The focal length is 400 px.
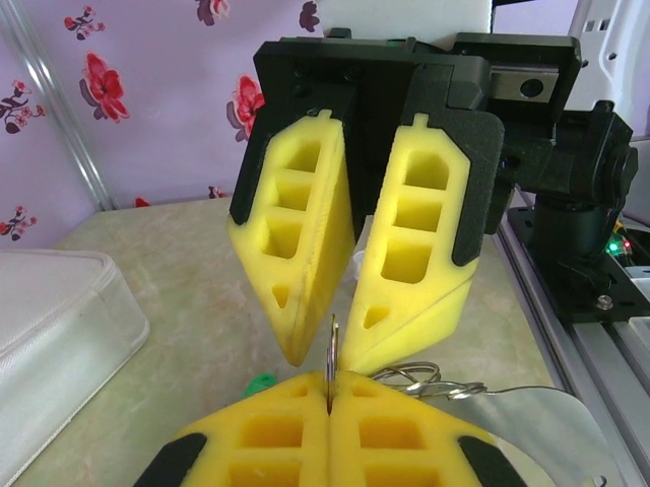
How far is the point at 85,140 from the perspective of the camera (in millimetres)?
776

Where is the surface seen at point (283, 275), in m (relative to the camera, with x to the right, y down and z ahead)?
(-0.010, 0.008, 0.098)

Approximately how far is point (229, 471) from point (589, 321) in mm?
366

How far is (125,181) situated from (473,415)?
0.798m

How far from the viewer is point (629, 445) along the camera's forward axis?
0.822 ft

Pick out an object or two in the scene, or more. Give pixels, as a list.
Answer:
- thin metal ring [331, 355]

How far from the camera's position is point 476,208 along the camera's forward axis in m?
0.093

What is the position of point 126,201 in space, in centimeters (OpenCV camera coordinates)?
(-42.1, -8.9, 84.1)

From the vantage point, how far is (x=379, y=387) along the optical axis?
81 mm

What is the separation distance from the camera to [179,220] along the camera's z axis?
2.246 feet

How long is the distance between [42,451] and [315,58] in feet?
1.237

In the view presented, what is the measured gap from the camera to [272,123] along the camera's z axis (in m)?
0.111

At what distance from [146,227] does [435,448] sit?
2.313ft

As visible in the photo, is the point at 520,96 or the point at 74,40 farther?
the point at 74,40

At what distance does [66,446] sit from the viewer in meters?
0.321

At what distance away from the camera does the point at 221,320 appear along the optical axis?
16.84 inches

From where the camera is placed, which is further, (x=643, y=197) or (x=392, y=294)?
(x=643, y=197)

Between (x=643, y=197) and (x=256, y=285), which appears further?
(x=643, y=197)
